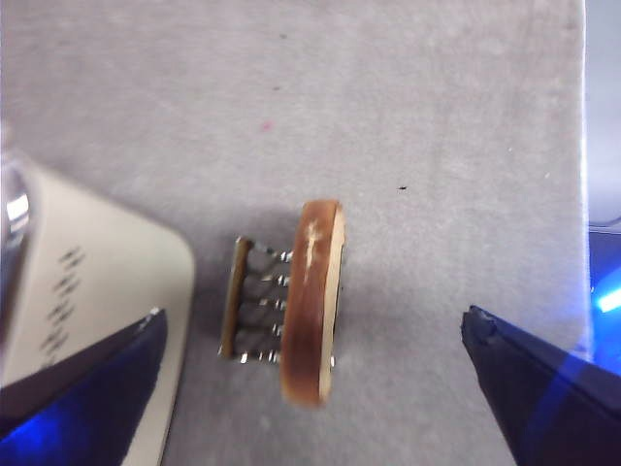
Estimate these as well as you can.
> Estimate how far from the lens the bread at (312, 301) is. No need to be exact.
About 198 mm
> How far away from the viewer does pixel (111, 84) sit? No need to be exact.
About 442 mm
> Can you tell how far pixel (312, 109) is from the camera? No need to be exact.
About 383 mm
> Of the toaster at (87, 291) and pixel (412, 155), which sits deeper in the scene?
Pixel (412, 155)
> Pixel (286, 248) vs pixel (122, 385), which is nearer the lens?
Pixel (122, 385)
